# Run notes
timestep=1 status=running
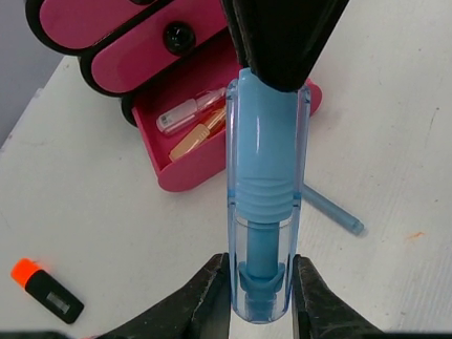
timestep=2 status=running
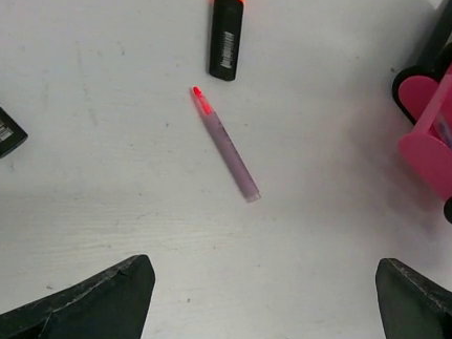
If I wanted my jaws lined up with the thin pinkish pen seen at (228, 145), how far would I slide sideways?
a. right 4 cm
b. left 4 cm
b.

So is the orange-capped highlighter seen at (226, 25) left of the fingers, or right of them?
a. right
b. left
b.

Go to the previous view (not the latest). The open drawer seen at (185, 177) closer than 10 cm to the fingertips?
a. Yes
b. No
b.

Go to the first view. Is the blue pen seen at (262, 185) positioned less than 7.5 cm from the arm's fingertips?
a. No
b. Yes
b.

